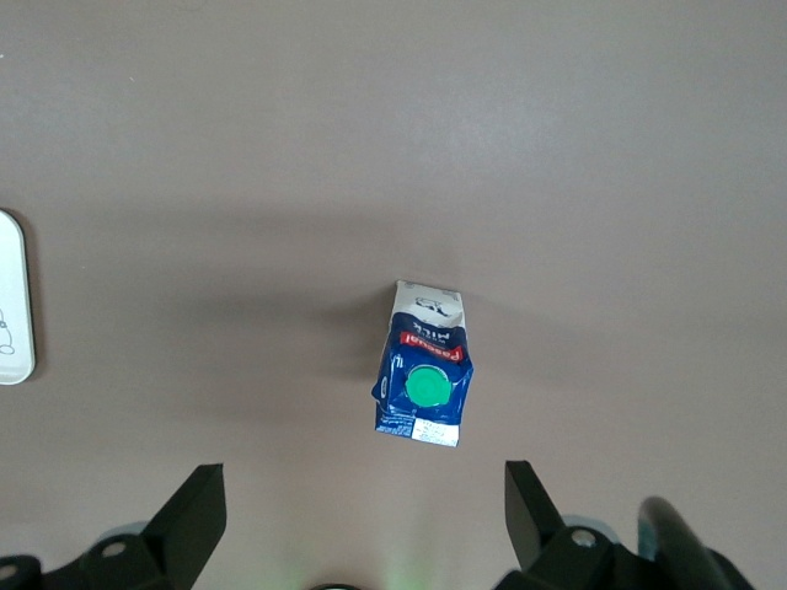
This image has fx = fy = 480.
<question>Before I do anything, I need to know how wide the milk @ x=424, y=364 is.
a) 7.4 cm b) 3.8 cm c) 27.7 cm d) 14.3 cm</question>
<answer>a</answer>
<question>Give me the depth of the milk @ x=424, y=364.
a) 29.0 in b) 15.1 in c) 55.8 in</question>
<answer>b</answer>
